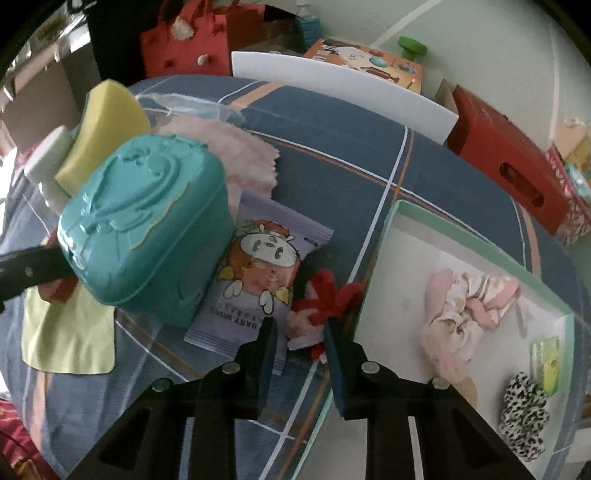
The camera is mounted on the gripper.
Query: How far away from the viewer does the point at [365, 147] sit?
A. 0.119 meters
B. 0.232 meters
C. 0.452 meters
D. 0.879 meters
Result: B
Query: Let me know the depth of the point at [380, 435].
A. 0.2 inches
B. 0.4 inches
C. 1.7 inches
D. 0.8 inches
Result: C
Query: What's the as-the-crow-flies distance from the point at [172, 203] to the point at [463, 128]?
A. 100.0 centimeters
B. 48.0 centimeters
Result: B
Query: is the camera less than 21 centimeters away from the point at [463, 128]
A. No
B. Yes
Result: A
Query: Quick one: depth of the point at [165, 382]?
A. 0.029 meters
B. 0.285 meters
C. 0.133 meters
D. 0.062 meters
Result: D
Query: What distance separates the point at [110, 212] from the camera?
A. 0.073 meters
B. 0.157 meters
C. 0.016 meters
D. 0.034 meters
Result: A
